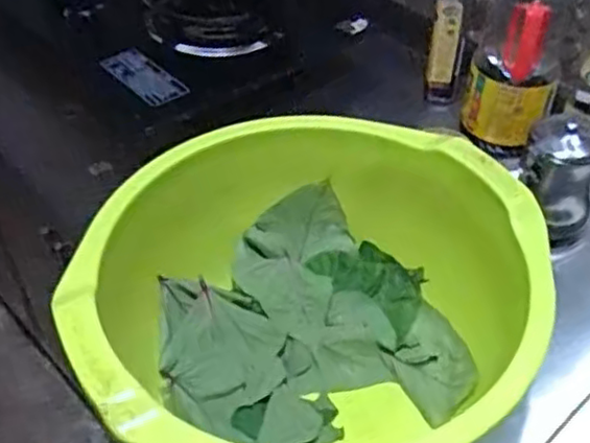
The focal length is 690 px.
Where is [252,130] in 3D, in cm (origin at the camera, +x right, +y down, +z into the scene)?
(-4.4, -9.4, 71.6)

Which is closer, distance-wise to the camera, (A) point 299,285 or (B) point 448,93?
(A) point 299,285

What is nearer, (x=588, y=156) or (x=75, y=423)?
(x=588, y=156)

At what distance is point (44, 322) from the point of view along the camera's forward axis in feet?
5.374

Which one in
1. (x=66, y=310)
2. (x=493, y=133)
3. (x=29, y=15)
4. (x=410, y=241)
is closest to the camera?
(x=66, y=310)

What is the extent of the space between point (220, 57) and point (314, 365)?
0.511 metres

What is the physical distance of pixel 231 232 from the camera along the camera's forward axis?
75.2 cm

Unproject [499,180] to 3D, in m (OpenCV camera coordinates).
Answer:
(0.191, -0.038, 0.639)

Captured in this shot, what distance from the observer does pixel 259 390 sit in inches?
26.67

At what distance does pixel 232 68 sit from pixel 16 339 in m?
0.992

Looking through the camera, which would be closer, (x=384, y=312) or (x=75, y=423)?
(x=384, y=312)

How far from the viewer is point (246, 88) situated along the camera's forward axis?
101.7 cm

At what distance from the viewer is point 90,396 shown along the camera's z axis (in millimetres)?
482

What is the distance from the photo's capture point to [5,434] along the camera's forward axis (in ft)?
5.013

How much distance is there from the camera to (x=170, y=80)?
964 mm

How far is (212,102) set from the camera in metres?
0.981

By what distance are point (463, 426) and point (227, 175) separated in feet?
1.135

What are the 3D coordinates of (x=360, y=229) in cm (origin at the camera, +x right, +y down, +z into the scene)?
(8.3, 1.0, 87.0)

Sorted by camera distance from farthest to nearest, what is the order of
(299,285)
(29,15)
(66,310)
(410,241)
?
(29,15) → (410,241) → (299,285) → (66,310)

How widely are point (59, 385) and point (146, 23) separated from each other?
920 millimetres

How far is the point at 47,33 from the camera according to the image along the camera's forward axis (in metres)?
1.173

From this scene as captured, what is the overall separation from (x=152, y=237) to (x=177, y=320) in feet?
0.298

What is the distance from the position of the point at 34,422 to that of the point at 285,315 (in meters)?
1.031
